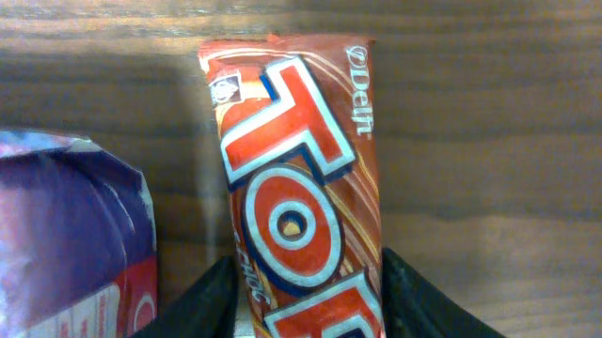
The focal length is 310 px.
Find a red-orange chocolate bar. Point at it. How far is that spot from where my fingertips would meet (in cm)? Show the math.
Where the fingertips would meet: pixel (297, 279), depth ≈ 9.5 cm
Red-orange chocolate bar: pixel (292, 81), depth ≈ 7.3 cm
Forward = object depth - fingertip depth = 7.3 - 9.5 = -2.2 cm
Right of the fingertips ≈ -0.1 cm
Down from the fingertips ≈ -5.5 cm
Total distance = √(forward² + right² + down²) = √((-2.2)² + (-0.1)² + (-5.5)²) = 5.9 cm
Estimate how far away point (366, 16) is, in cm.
10.0
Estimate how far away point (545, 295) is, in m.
0.102
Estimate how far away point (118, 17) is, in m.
0.097
